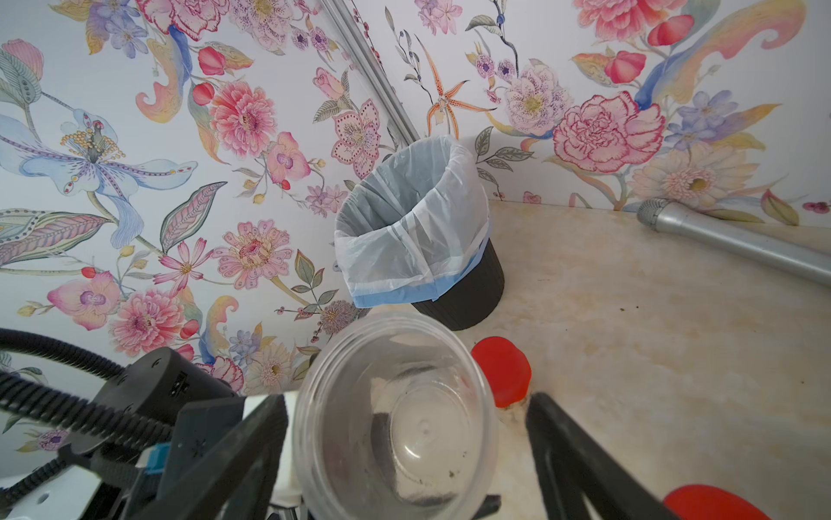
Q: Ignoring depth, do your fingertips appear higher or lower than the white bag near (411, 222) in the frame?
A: lower
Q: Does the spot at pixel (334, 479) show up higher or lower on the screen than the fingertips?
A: lower
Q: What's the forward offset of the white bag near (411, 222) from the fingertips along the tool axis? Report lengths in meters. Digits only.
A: 0.290
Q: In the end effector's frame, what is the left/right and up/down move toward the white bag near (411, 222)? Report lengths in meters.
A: 0.004 right, then 0.052 down
